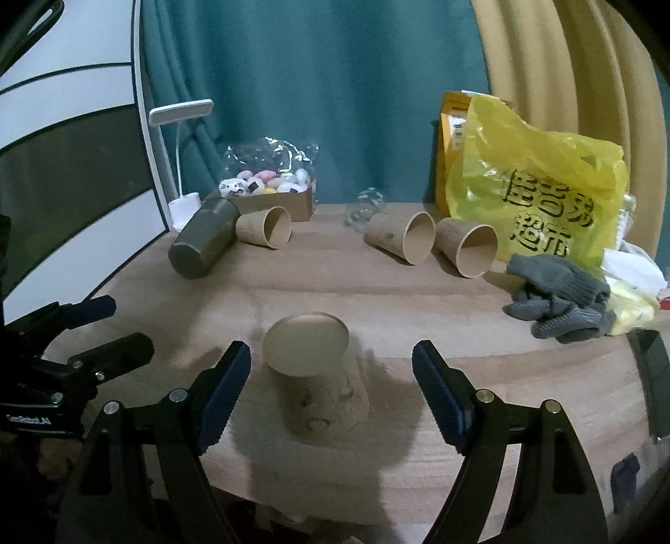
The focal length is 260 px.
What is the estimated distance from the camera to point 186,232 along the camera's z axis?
0.360 m

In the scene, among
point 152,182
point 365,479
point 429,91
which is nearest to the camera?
point 365,479

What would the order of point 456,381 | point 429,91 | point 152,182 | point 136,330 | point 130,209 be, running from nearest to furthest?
point 456,381
point 136,330
point 429,91
point 130,209
point 152,182

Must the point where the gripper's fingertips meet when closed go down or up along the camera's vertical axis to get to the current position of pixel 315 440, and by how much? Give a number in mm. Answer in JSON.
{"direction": "down", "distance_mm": 86}

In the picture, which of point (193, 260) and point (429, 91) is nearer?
point (193, 260)

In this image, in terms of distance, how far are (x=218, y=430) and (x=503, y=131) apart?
1.385ft

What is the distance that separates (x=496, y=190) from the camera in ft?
1.057

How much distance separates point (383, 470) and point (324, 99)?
62.7cm

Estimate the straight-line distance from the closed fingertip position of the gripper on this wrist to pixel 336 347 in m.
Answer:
0.013

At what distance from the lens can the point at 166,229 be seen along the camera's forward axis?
1.924 ft

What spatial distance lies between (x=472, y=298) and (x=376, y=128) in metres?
0.410

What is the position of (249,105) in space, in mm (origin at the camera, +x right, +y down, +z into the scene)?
(-195, -394, 484)

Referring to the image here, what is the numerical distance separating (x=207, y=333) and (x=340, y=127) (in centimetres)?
49.9

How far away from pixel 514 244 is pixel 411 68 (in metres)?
0.400

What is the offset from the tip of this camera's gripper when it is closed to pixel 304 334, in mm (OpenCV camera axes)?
(-18, 0, 23)

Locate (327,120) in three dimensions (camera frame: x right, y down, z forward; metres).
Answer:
(-0.013, -0.348, 0.509)

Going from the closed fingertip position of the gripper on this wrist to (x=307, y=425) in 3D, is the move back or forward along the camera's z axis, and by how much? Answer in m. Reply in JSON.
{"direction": "forward", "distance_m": 0.020}

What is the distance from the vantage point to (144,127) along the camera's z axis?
431mm

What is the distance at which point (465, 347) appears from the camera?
0.714ft

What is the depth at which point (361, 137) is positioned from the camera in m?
0.516

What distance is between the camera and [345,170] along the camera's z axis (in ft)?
1.882

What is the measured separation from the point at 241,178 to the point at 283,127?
156mm

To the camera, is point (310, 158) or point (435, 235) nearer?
point (435, 235)

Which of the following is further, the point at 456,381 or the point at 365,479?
the point at 365,479

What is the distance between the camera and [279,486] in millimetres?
131

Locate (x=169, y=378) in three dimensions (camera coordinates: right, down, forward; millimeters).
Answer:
(-171, 109, 214)

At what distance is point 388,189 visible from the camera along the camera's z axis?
56.5cm
